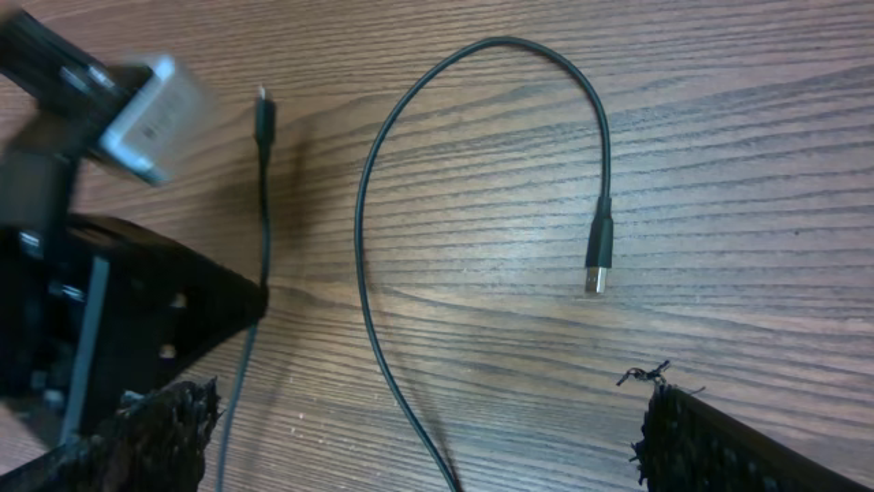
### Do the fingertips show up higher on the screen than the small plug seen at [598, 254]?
No.

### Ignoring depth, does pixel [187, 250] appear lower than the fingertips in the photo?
No.

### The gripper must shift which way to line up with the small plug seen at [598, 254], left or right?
Right.

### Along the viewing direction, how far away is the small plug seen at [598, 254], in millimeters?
223 mm.

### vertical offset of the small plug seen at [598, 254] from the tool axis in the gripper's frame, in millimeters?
Down: 27 mm.

